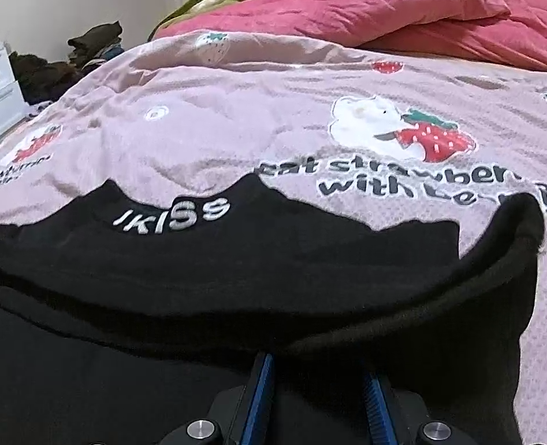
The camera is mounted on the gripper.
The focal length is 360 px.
The distance from the camera to the spot at 115,386 is 0.135 meters.
The pink quilt @ 494,15 sits 0.625 meters from the camera.
Along the camera's viewing axis, the spot at 467,319 is 0.096 meters out.
The camera is separated from the spot at 200,170 by 0.308 meters.
The depth at the spot at 123,415 is 0.123 meters.
In this image, the depth of the spot at 233,248 is roughly 0.207 meters.
The range from the camera to the spot at 530,160 is 0.257 meters.
